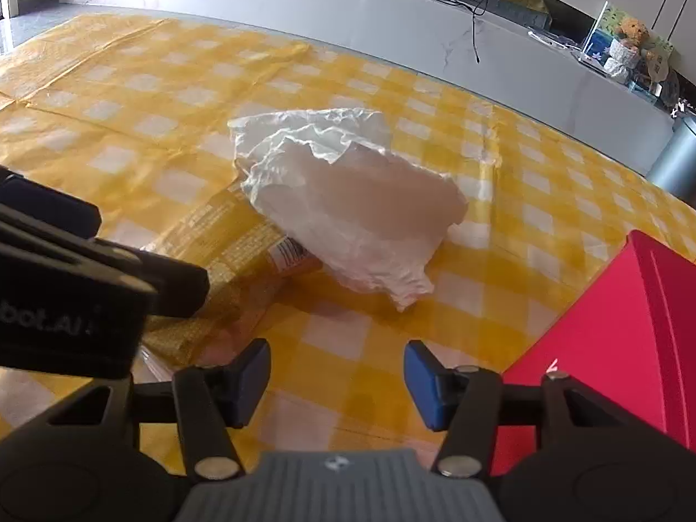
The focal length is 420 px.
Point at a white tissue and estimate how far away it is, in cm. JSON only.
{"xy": [322, 173], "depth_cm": 19.4}
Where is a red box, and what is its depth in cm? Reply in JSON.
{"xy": [656, 333], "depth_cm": 9.6}
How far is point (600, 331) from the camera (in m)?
0.127
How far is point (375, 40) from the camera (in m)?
1.490
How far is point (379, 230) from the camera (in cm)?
21.2
